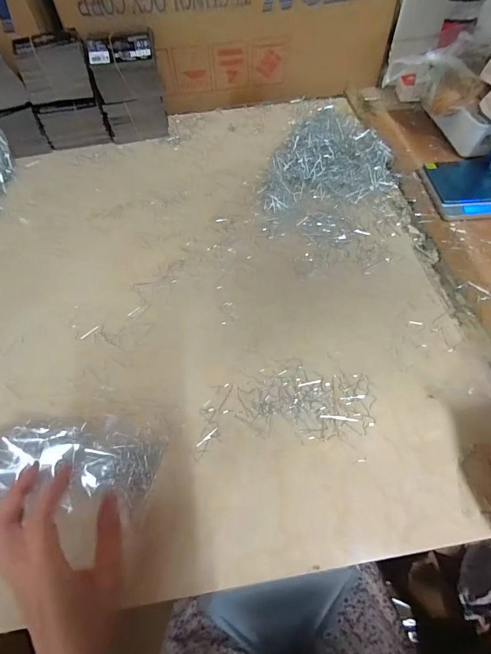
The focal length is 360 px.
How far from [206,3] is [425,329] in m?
0.621

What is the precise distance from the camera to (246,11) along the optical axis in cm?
61.8

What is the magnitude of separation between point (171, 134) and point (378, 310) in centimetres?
51.5

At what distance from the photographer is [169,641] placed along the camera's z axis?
46.0 centimetres

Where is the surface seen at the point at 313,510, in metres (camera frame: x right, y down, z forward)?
(0.063, 0.171, 0.325)

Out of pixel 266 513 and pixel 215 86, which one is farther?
pixel 215 86

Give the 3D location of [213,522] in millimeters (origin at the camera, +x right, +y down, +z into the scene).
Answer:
(-30, 184, 330)

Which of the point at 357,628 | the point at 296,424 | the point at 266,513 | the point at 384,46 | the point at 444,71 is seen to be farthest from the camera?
the point at 384,46

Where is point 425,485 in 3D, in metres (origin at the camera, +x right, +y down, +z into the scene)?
(0.176, 0.155, 0.339)

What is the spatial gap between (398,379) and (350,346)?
66mm

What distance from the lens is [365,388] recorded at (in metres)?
0.398

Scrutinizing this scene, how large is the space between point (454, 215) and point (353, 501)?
453 mm

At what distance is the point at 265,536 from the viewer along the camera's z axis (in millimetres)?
319

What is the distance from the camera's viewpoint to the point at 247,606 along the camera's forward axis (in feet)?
1.079

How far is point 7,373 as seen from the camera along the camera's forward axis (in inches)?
16.71

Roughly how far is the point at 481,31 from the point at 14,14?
30.30 inches

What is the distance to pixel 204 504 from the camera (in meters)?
0.339

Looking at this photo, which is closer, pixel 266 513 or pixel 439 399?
pixel 266 513

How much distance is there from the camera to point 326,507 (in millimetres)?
327

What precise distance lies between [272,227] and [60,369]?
344mm

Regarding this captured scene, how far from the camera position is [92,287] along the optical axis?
489mm

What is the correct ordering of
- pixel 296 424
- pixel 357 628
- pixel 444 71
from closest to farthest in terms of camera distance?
pixel 296 424 → pixel 357 628 → pixel 444 71

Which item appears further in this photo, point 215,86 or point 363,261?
point 215,86
